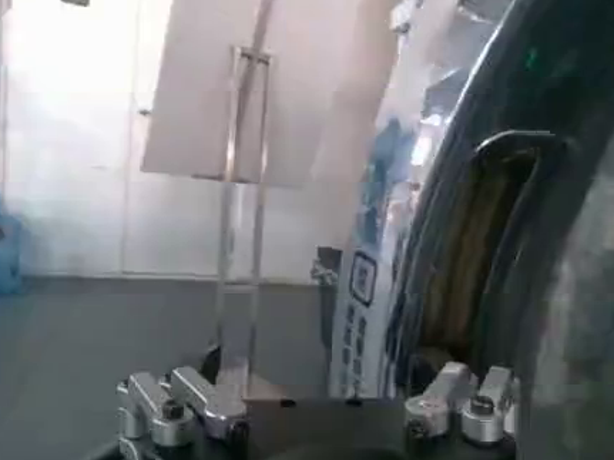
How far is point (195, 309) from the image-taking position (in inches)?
97.57

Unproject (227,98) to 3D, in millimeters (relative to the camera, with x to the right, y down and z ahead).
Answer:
(-230, -375, 1361)

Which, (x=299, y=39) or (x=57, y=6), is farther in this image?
(x=57, y=6)

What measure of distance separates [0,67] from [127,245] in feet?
4.011

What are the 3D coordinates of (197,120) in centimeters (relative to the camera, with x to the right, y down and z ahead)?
(-31.0, -30.8, 133.1)

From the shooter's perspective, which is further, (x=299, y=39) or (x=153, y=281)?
(x=153, y=281)

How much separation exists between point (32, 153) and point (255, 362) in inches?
78.32

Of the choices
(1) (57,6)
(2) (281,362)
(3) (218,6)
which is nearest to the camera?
(3) (218,6)

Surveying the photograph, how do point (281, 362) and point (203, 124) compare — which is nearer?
point (203, 124)

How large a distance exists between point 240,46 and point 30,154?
2.026m

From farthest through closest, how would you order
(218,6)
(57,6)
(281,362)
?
(57,6), (281,362), (218,6)

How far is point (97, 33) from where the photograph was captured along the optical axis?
110.74 inches

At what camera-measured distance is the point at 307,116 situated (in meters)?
1.539

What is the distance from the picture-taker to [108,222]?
2.951 m

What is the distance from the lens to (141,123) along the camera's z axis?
2955mm

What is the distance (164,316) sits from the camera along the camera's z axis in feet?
7.455

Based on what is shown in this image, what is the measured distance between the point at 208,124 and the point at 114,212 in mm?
1863

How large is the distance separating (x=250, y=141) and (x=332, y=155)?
1.924 m

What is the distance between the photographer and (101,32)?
2.819 metres

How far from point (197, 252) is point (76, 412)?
1.934m

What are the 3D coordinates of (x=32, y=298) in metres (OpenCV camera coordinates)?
(-1.425, 0.354, 2.375)

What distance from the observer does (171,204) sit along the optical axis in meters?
3.049

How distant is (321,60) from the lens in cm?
150.2
